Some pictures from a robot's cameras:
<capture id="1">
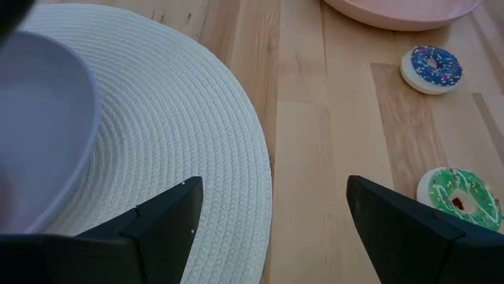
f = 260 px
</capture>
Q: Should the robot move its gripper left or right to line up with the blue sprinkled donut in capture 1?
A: right
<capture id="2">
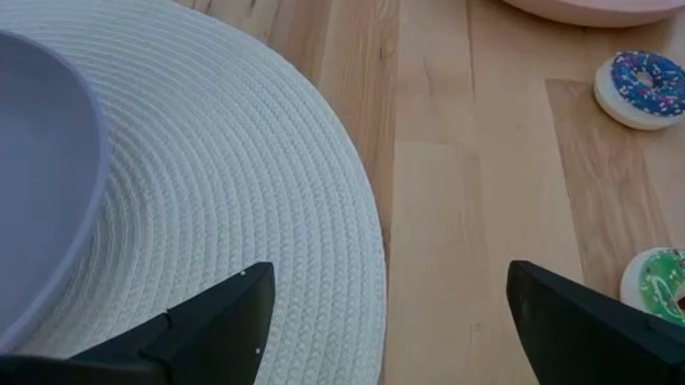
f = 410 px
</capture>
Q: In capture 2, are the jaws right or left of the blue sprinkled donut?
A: left
